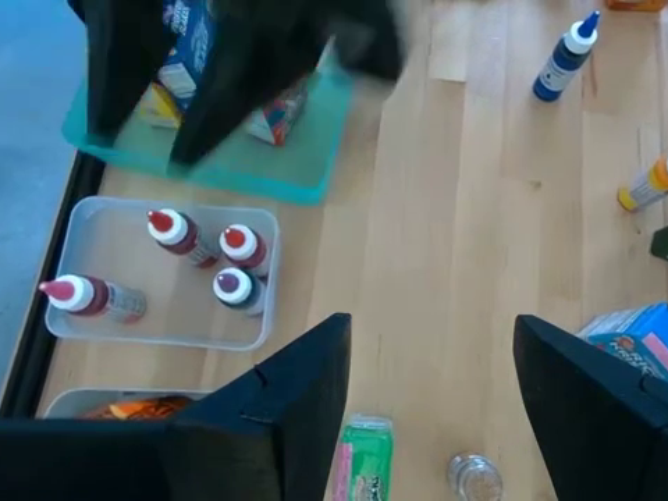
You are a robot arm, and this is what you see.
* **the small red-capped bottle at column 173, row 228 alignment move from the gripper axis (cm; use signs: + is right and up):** [-19.0, -5.1]
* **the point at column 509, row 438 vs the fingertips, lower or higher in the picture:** lower
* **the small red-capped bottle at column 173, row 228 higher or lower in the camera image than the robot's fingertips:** higher
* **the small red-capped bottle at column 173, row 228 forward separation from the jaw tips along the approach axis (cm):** 26.0
